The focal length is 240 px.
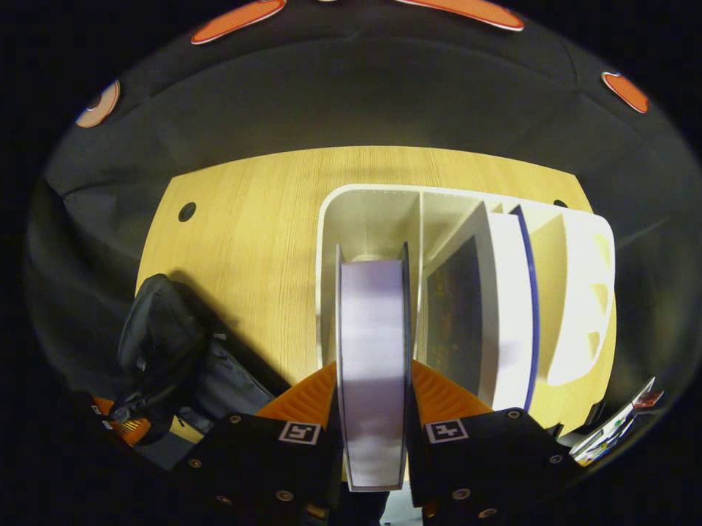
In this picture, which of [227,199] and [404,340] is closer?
[404,340]

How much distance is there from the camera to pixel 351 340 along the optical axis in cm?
11.9

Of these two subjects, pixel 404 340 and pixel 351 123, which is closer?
pixel 404 340

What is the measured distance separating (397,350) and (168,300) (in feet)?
1.216

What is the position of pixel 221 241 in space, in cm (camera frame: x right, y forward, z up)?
(-25.3, 40.9, 4.9)

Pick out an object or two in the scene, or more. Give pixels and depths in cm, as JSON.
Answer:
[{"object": "cream bookshelf", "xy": [366, 220], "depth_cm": 24.5}, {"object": "book", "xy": [372, 366], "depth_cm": 11.1}]

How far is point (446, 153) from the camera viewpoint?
1.325ft

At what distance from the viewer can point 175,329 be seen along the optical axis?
0.271 meters

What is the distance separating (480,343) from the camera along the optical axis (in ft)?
0.418

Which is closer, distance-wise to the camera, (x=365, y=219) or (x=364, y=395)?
(x=364, y=395)

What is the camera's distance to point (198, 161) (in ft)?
1.405

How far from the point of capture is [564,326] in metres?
0.164

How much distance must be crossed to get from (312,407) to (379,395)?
0.120 ft

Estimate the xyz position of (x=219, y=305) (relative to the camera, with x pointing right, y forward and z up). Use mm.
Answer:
(-239, 369, -85)

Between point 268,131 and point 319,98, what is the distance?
0.137 m

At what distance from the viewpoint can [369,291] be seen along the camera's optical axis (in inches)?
4.99

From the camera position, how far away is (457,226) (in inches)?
9.23

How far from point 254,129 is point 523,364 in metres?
0.514
